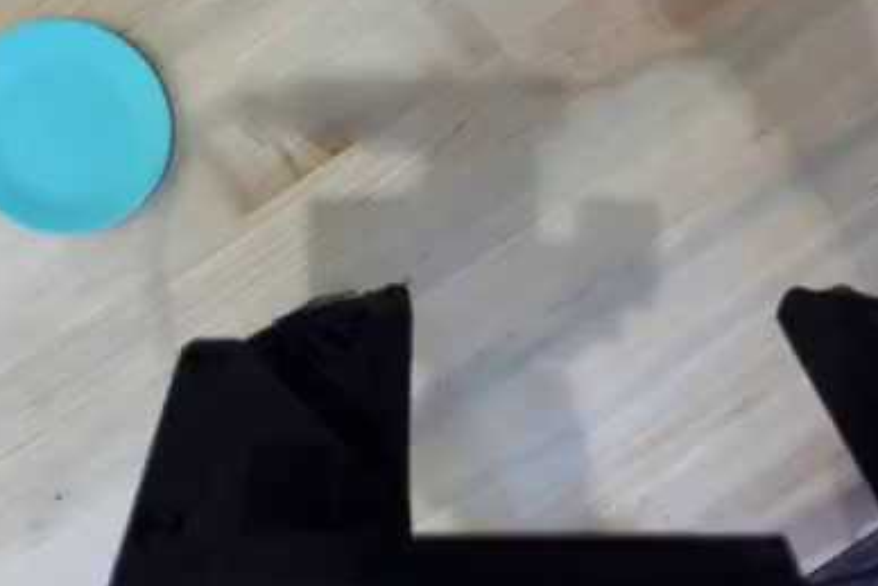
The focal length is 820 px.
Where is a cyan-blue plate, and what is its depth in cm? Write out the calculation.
Pixel: (62, 105)
Edges: (63, 21), (63, 231)
Size in the image = 231 - 21 = 210 px
Physical size ≈ 11.3 cm
Depth = focal length * physical size / size in the image = 820 * 11.3 / 210 = 44.1 cm
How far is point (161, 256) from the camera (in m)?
0.459
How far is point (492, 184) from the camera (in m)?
0.463
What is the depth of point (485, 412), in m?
0.473
